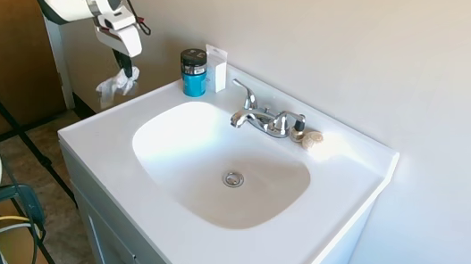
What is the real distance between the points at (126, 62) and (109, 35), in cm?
9.0
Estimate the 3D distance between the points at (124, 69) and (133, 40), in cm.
13.8
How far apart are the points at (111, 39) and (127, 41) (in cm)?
9.5
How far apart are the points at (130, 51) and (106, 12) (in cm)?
12.7
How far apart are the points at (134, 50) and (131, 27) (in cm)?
6.0
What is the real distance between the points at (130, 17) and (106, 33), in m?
0.12
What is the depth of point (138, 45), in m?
0.92
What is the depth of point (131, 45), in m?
0.91
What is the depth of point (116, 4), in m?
0.82
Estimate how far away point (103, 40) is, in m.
1.02
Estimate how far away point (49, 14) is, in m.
0.79
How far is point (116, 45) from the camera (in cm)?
96.1
